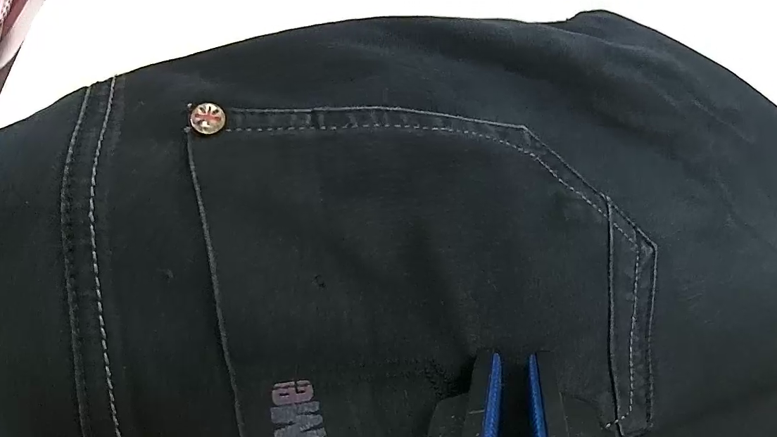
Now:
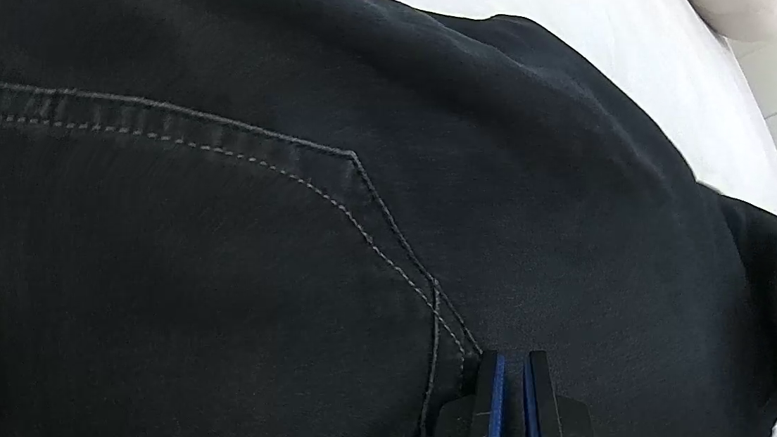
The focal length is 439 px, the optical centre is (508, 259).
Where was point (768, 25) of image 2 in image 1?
out of view
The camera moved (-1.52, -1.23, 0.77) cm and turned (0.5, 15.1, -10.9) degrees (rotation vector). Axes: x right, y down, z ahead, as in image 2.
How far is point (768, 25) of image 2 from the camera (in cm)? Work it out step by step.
In image 1: out of view, so can't triangulate
Depth by eye ≈ 102.1 cm
